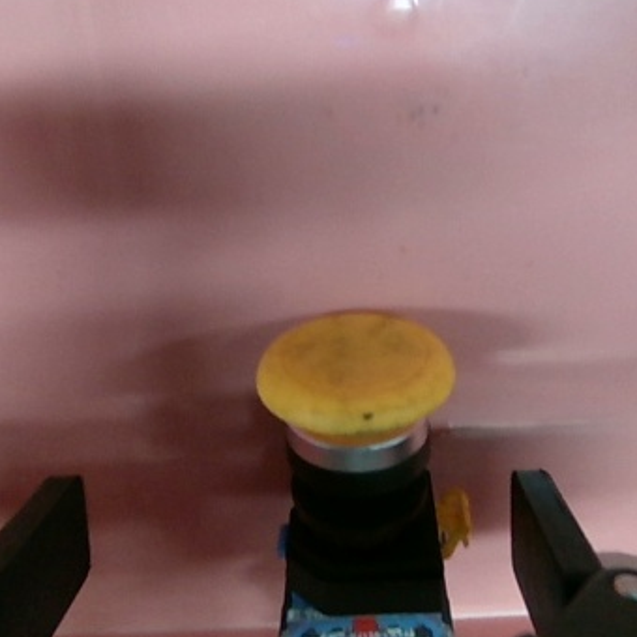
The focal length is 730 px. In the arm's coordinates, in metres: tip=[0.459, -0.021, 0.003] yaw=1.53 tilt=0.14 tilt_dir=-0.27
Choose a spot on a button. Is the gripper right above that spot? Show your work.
Button: at (360, 501)
Spot straight below the gripper: (301, 497)
Gap right in the image ≈ 0.014 m
Gap up in the image ≈ 0.011 m
Image right, in the arm's axes = (cos(yaw), sin(yaw)) = (cos(1.53), sin(1.53)) = (0.041, 0.999)
Image up, in the arm's axes = (-sin(yaw), cos(yaw)) = (-0.999, 0.041)
Move = gap right × image right + gap up × image up = 0.014 × (0.041, 0.999) + 0.011 × (-0.999, 0.041) = (-0.010, 0.014) m
Goal = tip + move = (0.459, -0.021) + (-0.010, 0.014) = (0.449, -0.007) m
Distance to move = √((-0.010)² + 0.014²) = 0.017 m
Lined up (within 0.02 m)? 0.017 < 0.02, so yes
